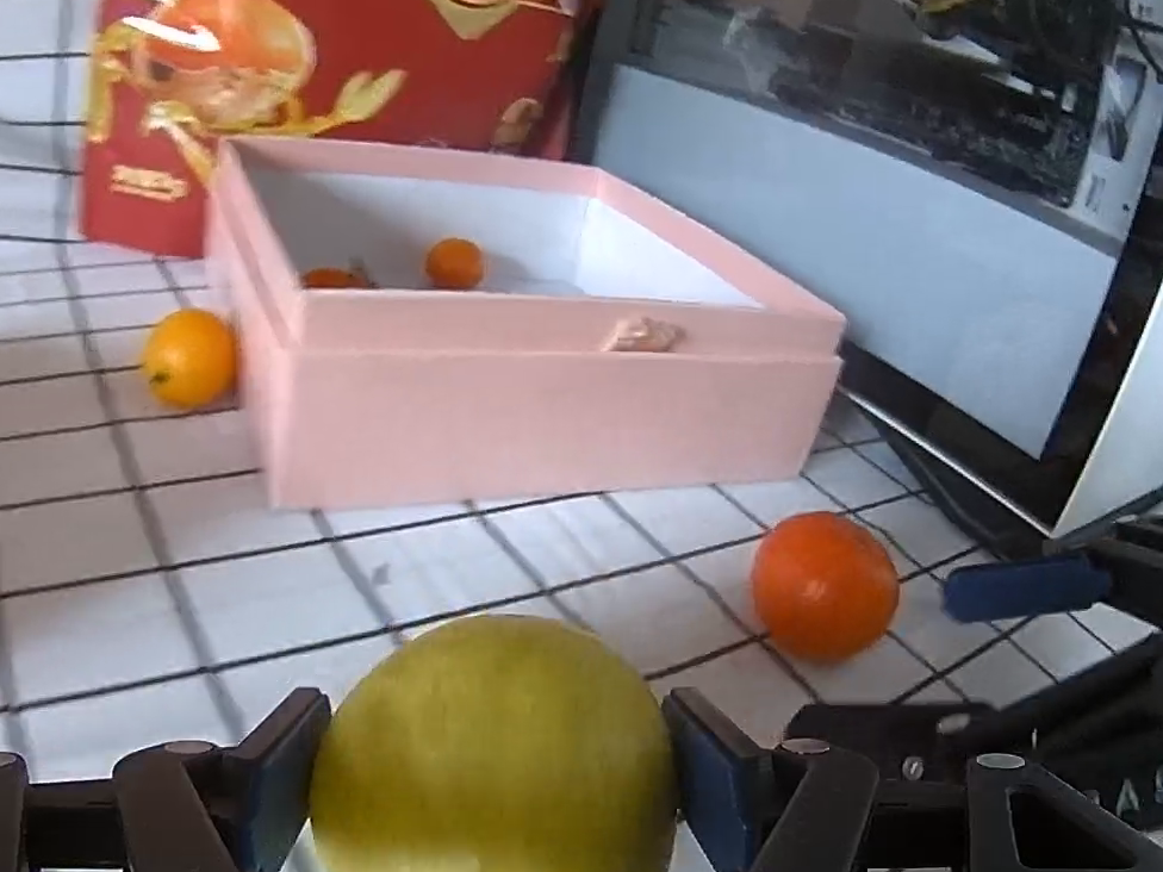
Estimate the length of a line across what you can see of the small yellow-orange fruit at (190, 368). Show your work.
Real size ≈ 3.5 cm
Endpoints: (190, 307), (190, 411)
Size in pixels = 411 − 307 = 104 px
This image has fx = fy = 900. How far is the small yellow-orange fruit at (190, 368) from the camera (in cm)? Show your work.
Distance = focal length × real size / size in pixels = 900 × 3.5 / 104 = 30.3 cm
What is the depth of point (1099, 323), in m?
0.256
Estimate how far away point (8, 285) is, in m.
0.360
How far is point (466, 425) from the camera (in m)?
0.261
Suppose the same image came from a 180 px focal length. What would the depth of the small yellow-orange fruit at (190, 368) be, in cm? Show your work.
Distance = focal length × real size / size in pixels = 180 × 3.5 / 104 = 6.1 cm
